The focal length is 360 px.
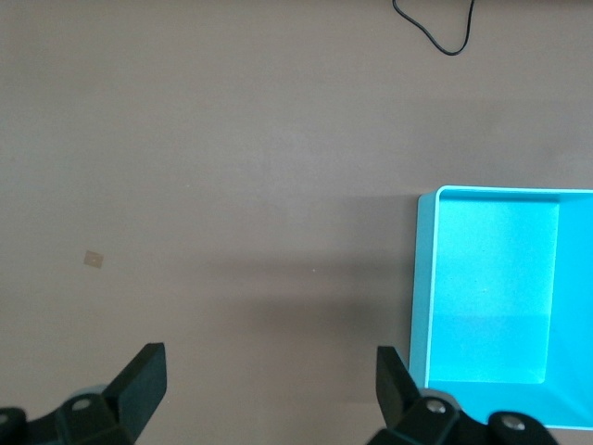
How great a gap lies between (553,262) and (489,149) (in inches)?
8.17

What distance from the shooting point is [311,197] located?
1.851 feet

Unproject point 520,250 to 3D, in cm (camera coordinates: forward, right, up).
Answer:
(56.4, 35.1, -4.2)

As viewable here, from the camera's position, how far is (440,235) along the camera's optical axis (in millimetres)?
564

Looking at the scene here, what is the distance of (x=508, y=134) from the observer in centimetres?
55.3

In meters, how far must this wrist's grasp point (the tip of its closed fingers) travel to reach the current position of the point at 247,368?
0.46

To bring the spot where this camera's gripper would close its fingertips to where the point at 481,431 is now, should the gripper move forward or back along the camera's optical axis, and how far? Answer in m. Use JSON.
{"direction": "back", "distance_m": 0.063}

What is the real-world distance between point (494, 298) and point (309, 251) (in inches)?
12.03

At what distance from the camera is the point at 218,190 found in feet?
1.85

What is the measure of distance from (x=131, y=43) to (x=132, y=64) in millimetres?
32

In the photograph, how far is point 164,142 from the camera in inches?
22.12

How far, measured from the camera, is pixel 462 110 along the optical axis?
21.73 inches

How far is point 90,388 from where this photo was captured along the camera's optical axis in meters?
0.59

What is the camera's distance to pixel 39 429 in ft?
0.33

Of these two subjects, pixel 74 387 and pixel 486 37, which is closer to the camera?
pixel 486 37

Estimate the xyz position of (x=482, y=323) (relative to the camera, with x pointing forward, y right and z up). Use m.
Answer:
(0.571, 0.294, -0.159)

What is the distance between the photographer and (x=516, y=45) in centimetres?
54.4

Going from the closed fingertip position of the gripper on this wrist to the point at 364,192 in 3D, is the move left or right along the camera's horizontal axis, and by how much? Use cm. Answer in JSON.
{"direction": "right", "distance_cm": 11.4}

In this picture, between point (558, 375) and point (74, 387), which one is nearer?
point (558, 375)

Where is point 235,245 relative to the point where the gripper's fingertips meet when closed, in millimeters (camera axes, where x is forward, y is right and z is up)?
(407, -89, 26)

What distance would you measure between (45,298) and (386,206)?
0.57 m

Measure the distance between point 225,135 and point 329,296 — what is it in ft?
0.99

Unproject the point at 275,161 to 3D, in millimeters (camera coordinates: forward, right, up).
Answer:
(561, -36, 97)

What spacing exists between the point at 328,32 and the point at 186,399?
0.63 meters
